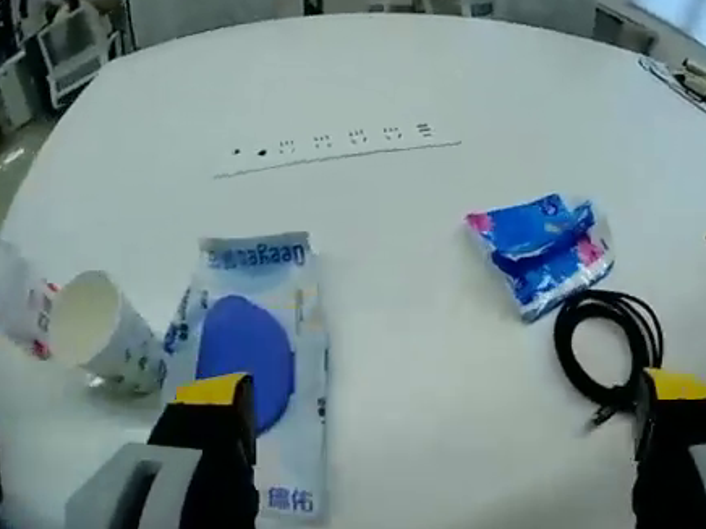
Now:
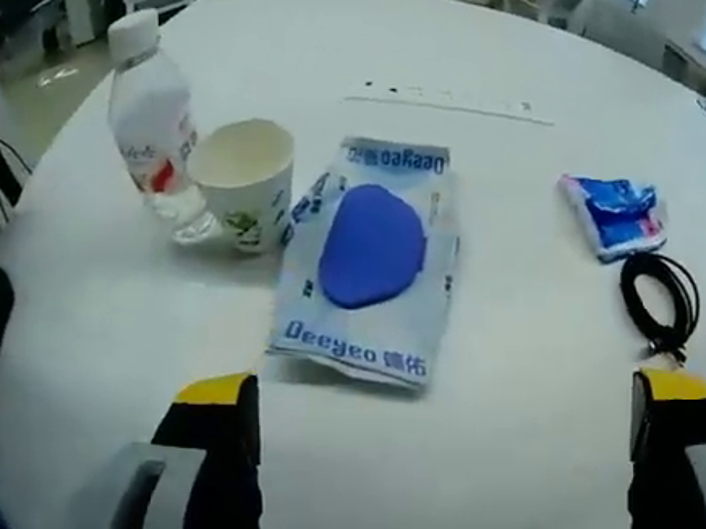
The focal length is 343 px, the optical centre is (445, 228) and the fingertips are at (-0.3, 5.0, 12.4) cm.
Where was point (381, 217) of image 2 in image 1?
[245, 334]
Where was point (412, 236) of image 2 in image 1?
[279, 352]
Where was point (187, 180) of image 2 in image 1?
[52, 353]
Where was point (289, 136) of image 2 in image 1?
[114, 291]
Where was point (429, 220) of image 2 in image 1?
[296, 328]
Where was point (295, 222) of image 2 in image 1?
[168, 354]
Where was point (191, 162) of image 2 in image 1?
[51, 333]
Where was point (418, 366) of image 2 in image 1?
[305, 501]
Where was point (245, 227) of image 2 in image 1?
[117, 380]
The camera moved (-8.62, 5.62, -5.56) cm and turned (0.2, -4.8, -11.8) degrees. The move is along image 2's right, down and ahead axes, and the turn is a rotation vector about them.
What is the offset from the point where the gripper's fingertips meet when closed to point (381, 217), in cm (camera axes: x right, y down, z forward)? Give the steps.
In image 1: (245, 334)
Lens distortion: too large to triangulate
Estimated depth ≈ 26.8 cm
Right of the camera = (x - centre x) · depth / focal length = (381 - 445) · 26.8 / 343 = -5.0 cm
Down from the camera = (y - centre y) · depth / focal length = (217 - 228) · 26.8 / 343 = -0.9 cm
From the fingertips = (right, down, depth) - fingertips = (-5.0, -0.9, 26.8) - (-0.3, 5.0, 12.4) = (-4.7, -5.9, 14.4) cm
Between the fingers? no
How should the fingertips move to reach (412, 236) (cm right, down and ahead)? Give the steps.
In image 1: (279, 352)
Lens distortion: too large to triangulate
Estimated depth ≈ 26.5 cm
Right of the camera = (x - centre x) · depth / focal length = (412 - 445) · 26.5 / 343 = -2.5 cm
Down from the camera = (y - centre y) · depth / focal length = (236 - 228) · 26.5 / 343 = 0.6 cm
From the fingertips = (right, down, depth) - fingertips = (-2.5, 0.6, 26.5) - (-0.3, 5.0, 12.4) = (-2.2, -4.4, 14.1) cm
Between the fingers? no
